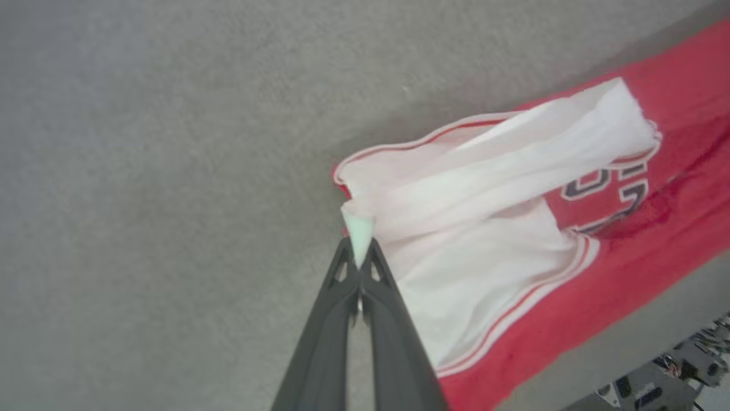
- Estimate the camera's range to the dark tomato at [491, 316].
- Not in frame
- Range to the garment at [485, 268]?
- 7 in
